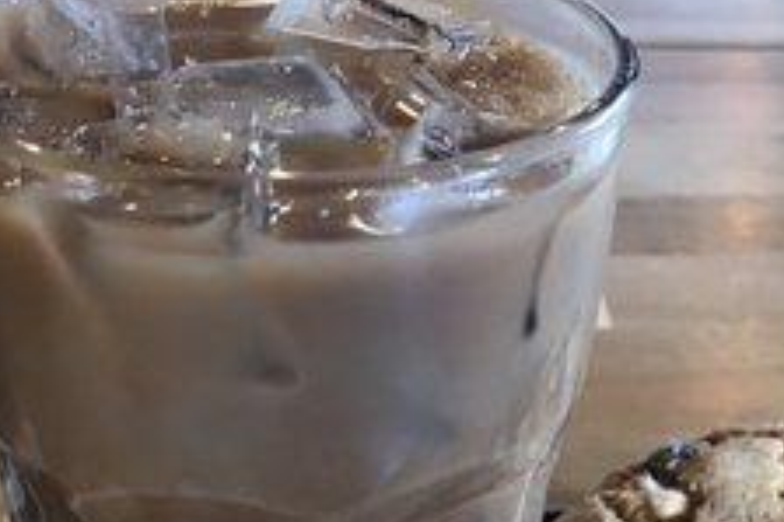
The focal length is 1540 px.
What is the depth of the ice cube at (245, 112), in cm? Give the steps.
Opposite edges: (115, 128), (369, 113)
True span ≈ 3.0 cm
Span in the image = √((369 - 115)² + (128 - 113)²) = 254 px
Distance from the camera = focal length · true span / span in the image = 1540 · 3.0 / 254 = 18.2 cm
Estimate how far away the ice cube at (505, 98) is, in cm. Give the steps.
Opposite edges: (457, 110), (568, 64)
True span ≈ 1.6 cm
Span in the image = √((568 - 457)² + (110 - 64)²) = 120 px
Distance from the camera = focal length · true span / span in the image = 1540 · 1.6 / 120 = 20.5 cm
